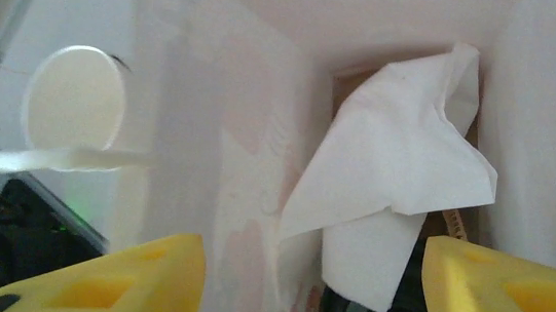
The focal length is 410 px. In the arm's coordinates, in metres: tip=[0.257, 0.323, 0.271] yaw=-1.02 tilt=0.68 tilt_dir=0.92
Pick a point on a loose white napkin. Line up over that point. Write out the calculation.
Loose white napkin: at (392, 161)
Going straight down, the gripper lands at: (384, 207)
Gap right in the image ≈ 0.006 m
Gap up in the image ≈ 0.025 m
Image right, in the arm's axes = (cos(yaw), sin(yaw)) = (cos(-1.02), sin(-1.02)) = (0.523, -0.852)
Image up, in the arm's axes = (-sin(yaw), cos(yaw)) = (0.852, 0.523)
Move = gap right × image right + gap up × image up = 0.006 × (0.523, -0.852) + 0.025 × (0.852, 0.523) = (0.024, 0.008) m
Target = tip + move = (0.257, 0.323) + (0.024, 0.008) = (0.281, 0.331) m
Distance to move = √(0.024² + 0.008²) = 0.025 m
Lined up to begin with (within 0.02 m)? 0.025 ≥ 0.02, so no
